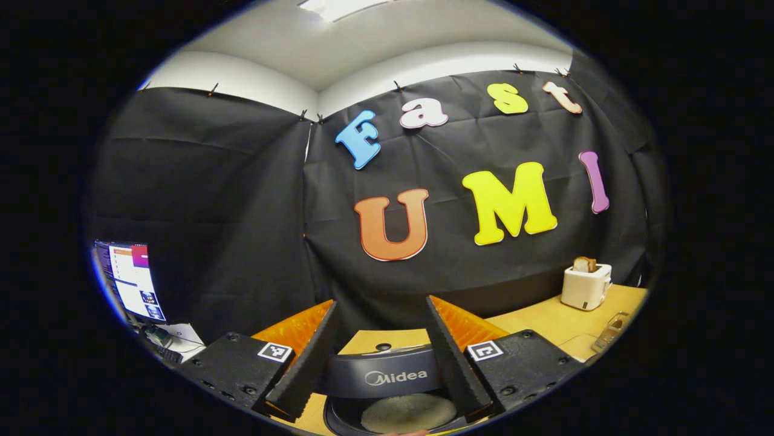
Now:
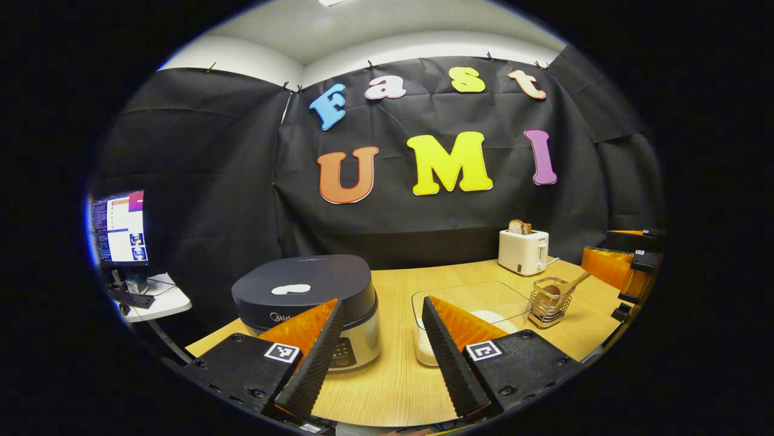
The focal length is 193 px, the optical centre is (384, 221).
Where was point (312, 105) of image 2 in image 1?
[338, 138]
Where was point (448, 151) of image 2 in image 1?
[510, 189]
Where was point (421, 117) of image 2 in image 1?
[473, 148]
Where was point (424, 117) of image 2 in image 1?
[476, 149]
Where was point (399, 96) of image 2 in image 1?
[441, 123]
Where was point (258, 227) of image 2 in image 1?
[290, 285]
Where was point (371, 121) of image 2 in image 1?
[414, 156]
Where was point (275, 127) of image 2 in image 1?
[299, 166]
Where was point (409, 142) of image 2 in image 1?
[464, 181]
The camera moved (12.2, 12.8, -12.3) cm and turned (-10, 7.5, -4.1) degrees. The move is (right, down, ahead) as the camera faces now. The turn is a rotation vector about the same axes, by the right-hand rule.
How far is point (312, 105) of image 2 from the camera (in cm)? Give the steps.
In image 1: (338, 138)
Lens distortion: too large to triangulate
Depth ≈ 94.2 cm
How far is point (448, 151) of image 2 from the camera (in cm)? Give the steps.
In image 1: (510, 189)
Lens distortion: too large to triangulate
Depth ≈ 75.3 cm
